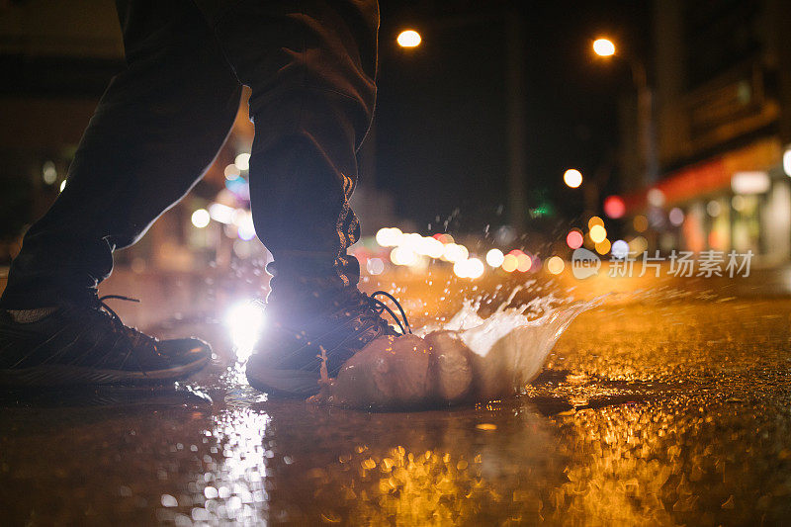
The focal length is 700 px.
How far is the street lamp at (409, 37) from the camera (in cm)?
812.5
